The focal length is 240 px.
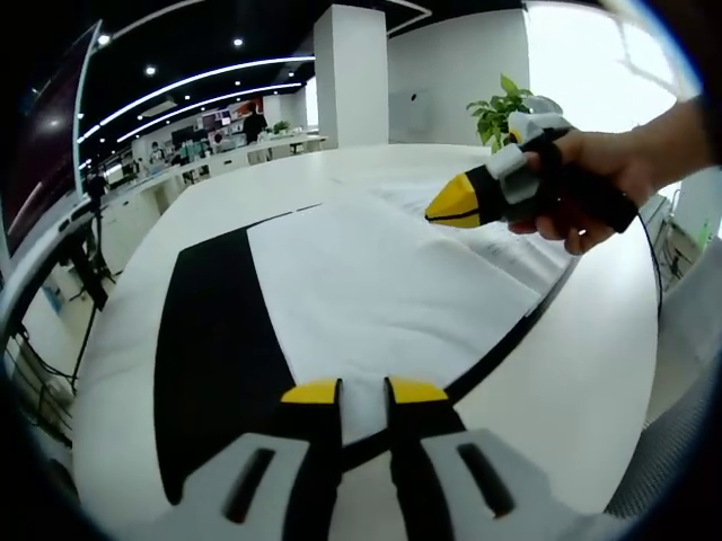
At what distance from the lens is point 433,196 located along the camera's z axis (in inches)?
13.24

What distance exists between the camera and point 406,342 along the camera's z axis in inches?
5.63

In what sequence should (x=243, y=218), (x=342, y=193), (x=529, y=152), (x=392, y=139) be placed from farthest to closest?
1. (x=392, y=139)
2. (x=342, y=193)
3. (x=243, y=218)
4. (x=529, y=152)

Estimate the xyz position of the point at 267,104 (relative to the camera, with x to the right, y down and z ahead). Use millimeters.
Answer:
(-2602, -4528, 4908)

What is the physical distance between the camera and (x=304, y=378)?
0.126 metres

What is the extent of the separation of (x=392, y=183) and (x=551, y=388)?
42.7 centimetres

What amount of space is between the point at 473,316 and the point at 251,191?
0.513 meters

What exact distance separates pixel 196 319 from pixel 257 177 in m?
0.561

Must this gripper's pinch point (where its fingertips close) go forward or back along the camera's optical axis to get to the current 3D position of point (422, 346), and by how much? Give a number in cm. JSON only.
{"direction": "forward", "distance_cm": 2.4}

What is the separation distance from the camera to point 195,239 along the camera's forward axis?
11.60 inches

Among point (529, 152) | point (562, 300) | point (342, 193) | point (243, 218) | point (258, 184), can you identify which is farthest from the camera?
point (258, 184)

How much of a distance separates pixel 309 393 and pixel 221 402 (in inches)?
2.76

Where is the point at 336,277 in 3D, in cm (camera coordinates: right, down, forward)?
(-2.3, 0.6, 19.9)

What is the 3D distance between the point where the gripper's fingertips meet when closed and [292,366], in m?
0.050

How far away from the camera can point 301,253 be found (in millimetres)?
236

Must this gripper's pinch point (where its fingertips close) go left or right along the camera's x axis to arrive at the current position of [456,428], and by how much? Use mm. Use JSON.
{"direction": "right", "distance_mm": 28}

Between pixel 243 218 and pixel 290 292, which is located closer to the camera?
pixel 290 292

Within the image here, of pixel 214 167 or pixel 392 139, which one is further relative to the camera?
pixel 392 139

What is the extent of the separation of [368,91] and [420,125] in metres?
0.910

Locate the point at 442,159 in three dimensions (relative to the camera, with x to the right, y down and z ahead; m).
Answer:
(0.265, -0.373, 0.704)

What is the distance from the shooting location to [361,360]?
0.135 metres

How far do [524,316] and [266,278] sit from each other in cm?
21.9

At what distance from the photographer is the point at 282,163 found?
2.432 ft

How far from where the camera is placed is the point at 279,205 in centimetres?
37.1

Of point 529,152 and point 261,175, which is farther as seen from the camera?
point 261,175

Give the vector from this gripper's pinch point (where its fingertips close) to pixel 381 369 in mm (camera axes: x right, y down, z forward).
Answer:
(7, -1, 13)

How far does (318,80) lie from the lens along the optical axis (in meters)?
2.311
